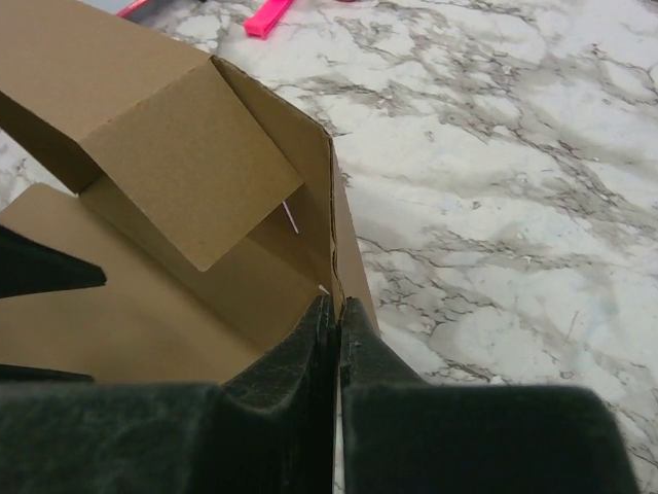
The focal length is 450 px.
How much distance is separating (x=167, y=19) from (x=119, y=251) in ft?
1.033

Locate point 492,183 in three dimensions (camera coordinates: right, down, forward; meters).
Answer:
(0.130, -0.050, 0.347)

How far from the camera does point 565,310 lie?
0.954 ft

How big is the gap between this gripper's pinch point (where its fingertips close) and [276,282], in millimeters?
184

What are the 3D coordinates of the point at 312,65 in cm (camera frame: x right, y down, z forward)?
(-1.6, -18.2, 45.0)

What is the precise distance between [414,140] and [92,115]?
0.278 meters

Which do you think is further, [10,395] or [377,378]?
[377,378]

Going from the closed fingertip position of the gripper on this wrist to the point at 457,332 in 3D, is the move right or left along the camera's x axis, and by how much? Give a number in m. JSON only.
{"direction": "right", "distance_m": 0.083}

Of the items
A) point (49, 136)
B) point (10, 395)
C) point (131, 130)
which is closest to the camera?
point (10, 395)

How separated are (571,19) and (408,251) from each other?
0.292m

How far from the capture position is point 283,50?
468 mm

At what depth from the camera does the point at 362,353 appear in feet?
0.304

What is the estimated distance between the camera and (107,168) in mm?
150

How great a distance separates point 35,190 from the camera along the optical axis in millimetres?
426

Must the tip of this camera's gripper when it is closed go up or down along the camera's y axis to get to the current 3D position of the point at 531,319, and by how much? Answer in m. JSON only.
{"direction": "down", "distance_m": 0.029}

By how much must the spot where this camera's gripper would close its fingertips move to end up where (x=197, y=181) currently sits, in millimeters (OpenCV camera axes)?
(-52, -43, 16)

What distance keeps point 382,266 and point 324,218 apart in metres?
0.143

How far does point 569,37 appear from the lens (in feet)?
1.319

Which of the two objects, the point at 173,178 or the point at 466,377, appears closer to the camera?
the point at 173,178

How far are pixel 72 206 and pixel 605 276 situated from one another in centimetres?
43.6

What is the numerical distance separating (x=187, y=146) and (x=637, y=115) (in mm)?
364

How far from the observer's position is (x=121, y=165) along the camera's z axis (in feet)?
0.500

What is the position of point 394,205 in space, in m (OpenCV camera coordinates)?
(0.053, -0.033, 0.355)

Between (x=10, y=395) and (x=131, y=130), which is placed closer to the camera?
(x=10, y=395)

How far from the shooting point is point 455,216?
340 mm

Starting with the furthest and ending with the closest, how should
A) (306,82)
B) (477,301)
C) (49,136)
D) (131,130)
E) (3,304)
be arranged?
(306,82) > (3,304) > (49,136) > (477,301) > (131,130)

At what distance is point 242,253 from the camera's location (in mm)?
345
